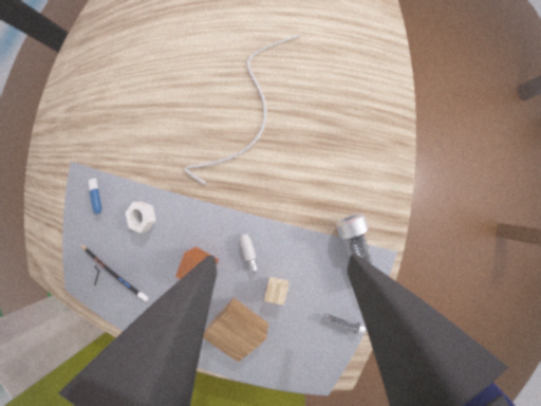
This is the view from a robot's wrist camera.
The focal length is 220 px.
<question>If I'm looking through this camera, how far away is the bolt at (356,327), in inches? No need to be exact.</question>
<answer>8 inches</answer>
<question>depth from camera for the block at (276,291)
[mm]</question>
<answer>209 millimeters</answer>
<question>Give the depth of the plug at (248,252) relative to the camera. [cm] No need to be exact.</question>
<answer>22 centimeters</answer>
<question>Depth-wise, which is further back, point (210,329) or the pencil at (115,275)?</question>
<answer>the pencil at (115,275)</answer>
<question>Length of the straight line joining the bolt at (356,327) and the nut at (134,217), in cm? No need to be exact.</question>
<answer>30 centimeters</answer>
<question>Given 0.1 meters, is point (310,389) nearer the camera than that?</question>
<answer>no</answer>
